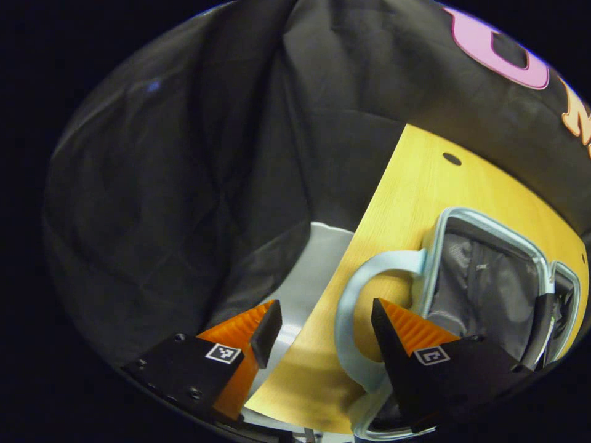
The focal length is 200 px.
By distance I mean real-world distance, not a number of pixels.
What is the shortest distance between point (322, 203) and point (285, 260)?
1.122ft

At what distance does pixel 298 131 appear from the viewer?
0.607 meters

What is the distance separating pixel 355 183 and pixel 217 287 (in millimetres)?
677

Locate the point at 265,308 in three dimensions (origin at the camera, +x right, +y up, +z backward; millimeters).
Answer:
(-23, -66, -121)

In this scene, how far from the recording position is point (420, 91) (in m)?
0.330

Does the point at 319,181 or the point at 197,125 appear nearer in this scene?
the point at 197,125

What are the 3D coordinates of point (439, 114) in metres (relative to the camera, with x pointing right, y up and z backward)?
(0.373, 0.345, -0.352)

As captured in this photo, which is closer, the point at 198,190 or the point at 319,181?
the point at 198,190

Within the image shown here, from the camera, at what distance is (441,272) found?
6.38 inches

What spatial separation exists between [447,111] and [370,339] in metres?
0.603

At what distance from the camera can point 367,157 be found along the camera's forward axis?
2.001 feet

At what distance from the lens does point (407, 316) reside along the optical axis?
0.307ft

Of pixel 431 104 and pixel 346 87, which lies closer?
pixel 431 104

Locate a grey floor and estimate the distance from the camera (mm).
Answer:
(312, 271), 908 mm

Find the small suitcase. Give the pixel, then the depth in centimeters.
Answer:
[489,220], 15.4 centimeters

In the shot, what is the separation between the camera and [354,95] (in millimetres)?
443

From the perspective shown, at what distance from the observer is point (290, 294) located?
33.11 inches

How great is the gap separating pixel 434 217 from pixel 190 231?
1.718 ft

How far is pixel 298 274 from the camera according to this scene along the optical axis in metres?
0.896
